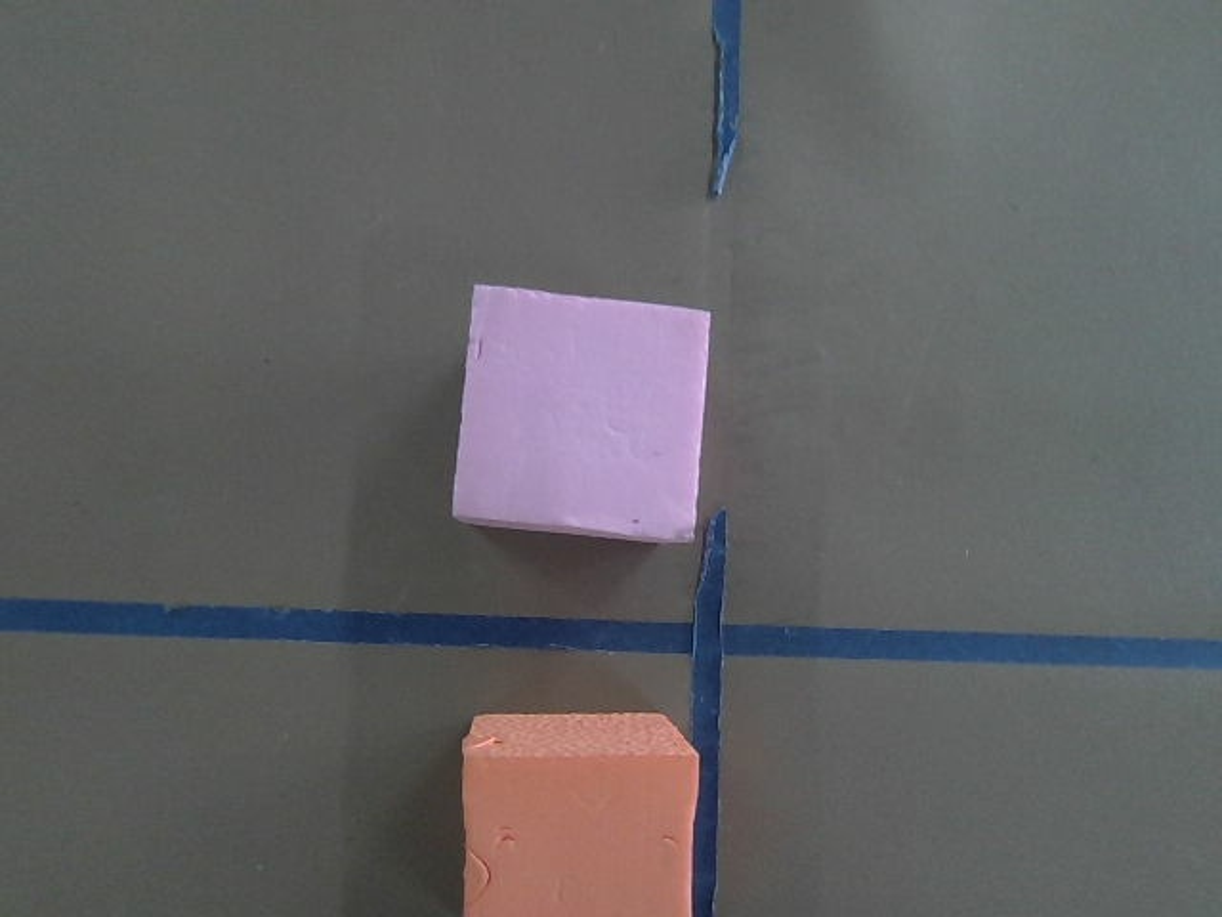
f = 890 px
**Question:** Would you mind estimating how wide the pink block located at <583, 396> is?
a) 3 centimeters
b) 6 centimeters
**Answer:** b

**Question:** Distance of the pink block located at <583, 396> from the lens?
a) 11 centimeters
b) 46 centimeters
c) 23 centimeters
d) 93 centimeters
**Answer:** c

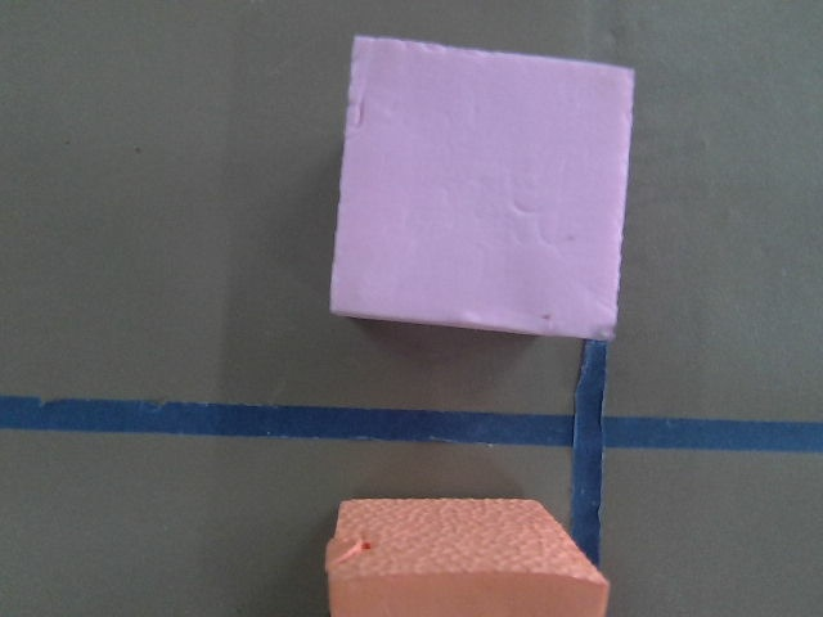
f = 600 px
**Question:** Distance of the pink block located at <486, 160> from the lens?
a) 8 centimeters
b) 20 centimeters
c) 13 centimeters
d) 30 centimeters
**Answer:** c

